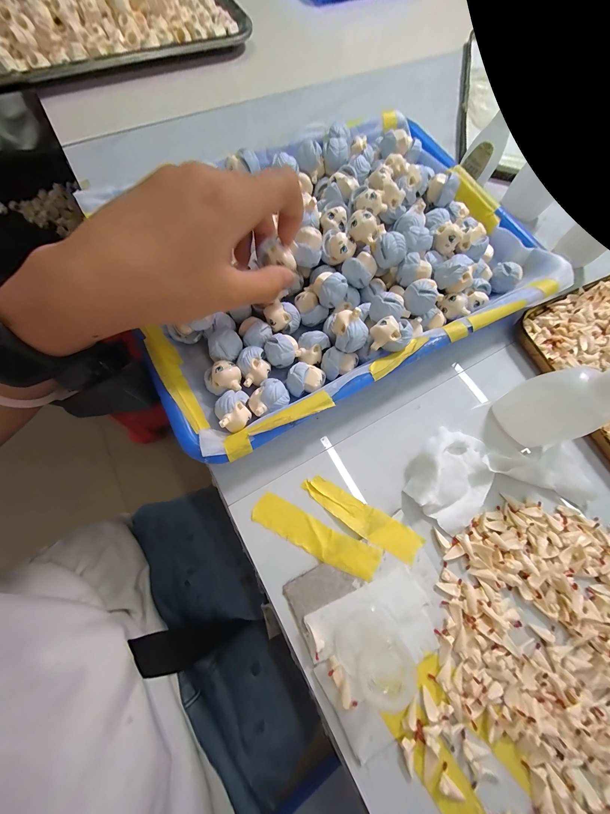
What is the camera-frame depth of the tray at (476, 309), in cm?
23.0
